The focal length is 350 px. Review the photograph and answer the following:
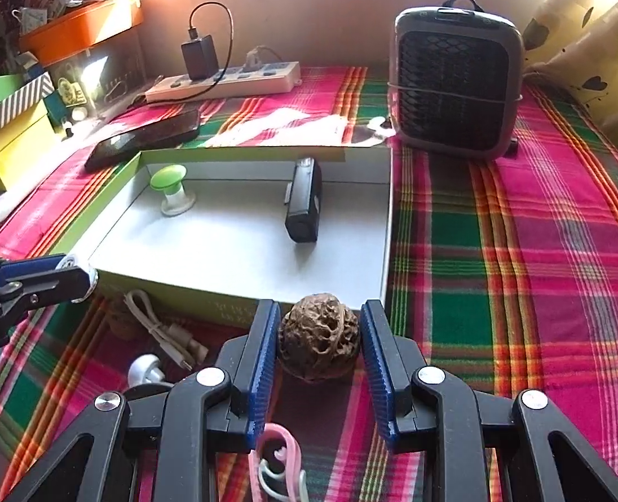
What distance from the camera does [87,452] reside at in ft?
0.183

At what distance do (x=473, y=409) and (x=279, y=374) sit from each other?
0.127 meters

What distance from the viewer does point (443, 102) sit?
0.255 m

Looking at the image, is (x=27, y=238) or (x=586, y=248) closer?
(x=586, y=248)

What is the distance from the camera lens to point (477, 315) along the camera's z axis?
18.4 centimetres

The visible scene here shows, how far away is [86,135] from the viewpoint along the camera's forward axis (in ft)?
1.572

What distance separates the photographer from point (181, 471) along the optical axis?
52 millimetres

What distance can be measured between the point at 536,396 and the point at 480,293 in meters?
0.137

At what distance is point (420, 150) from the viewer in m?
0.302

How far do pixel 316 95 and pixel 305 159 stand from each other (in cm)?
21.3

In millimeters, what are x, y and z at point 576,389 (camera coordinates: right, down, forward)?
(146, 80, 138)

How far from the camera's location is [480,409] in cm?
7.0

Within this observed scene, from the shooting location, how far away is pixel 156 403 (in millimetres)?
75

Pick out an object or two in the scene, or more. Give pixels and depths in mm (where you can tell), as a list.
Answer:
- walnut (317,344): 109 mm
- bright checked cloth (572,295): 177 mm
- coiled white cable (161,329)

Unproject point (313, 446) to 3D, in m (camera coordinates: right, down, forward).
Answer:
(0.002, 0.095, 0.149)

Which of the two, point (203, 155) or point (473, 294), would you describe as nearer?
point (473, 294)

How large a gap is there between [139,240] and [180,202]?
0.156 ft

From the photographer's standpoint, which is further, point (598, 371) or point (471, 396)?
point (598, 371)
